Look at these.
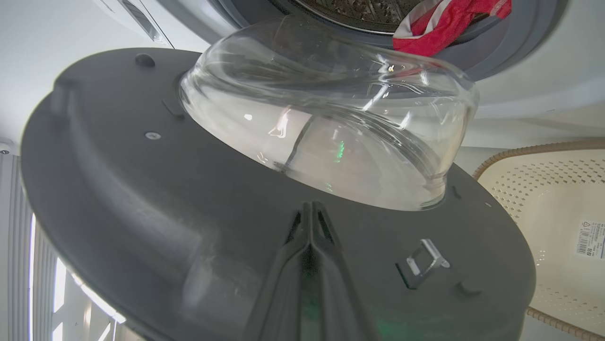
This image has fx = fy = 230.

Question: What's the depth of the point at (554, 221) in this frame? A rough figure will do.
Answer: 0.33 m

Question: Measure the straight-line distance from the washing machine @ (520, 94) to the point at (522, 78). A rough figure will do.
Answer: 0.04 m

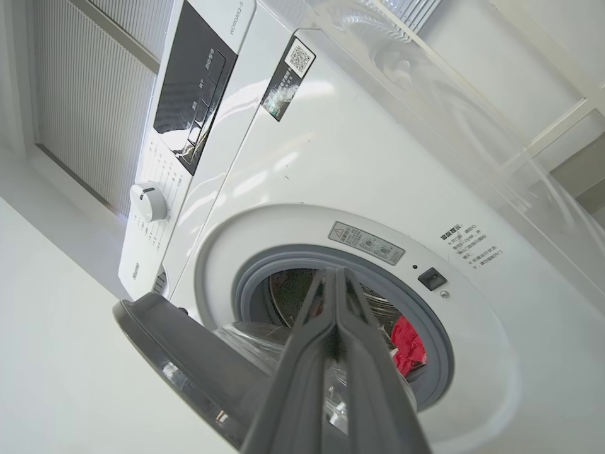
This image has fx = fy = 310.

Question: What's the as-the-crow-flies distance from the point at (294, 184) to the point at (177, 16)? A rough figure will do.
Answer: 0.18 m

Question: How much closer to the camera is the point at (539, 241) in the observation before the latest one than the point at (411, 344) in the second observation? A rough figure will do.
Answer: 0.11 m

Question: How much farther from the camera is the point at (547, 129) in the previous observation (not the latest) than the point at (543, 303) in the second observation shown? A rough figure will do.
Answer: 0.07 m

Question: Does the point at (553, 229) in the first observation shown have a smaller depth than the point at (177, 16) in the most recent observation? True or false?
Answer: false

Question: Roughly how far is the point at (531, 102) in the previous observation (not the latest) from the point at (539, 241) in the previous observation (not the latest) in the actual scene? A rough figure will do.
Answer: 0.21 m

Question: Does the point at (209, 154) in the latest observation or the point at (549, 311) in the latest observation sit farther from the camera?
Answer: the point at (209, 154) in the latest observation

